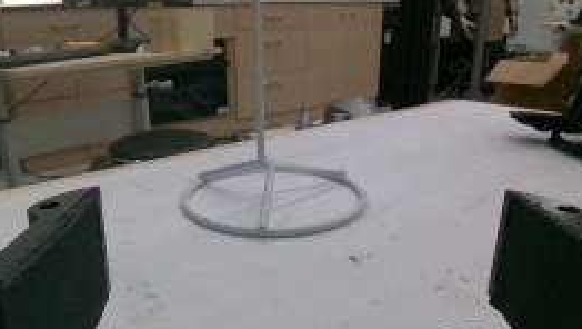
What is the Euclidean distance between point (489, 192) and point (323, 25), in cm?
302.1 centimeters.
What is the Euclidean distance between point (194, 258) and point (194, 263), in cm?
0.6 centimeters.
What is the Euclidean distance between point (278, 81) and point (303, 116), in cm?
27.9 centimeters.
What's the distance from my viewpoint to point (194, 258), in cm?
27.8 centimeters.
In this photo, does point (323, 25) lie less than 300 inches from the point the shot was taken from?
Yes.
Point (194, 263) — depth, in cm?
27.2 centimeters.
